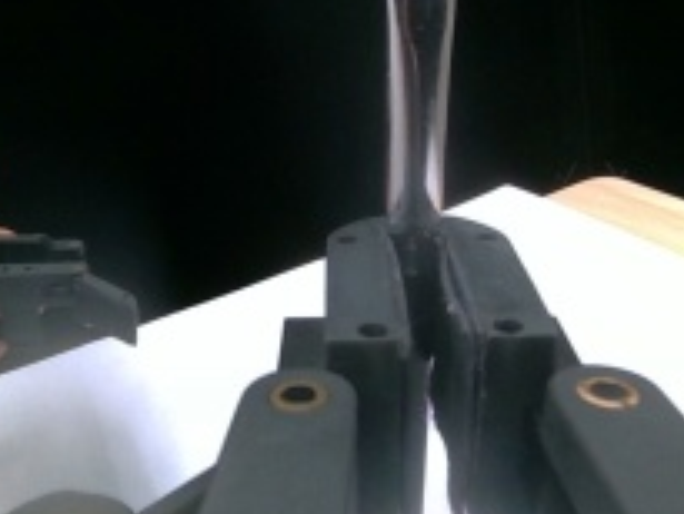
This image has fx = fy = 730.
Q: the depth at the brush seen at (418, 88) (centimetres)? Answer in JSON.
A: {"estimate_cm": 9.1}
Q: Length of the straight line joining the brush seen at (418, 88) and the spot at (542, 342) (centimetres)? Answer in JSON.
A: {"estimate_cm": 3.6}
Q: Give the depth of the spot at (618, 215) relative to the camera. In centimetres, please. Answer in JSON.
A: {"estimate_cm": 57.7}
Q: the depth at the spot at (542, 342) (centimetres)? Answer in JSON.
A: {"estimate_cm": 7.6}
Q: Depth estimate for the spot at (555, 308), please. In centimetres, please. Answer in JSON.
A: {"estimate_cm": 44.5}
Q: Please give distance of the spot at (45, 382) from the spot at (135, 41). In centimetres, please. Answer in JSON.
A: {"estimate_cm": 82.9}
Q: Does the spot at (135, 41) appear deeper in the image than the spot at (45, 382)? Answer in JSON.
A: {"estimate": true}
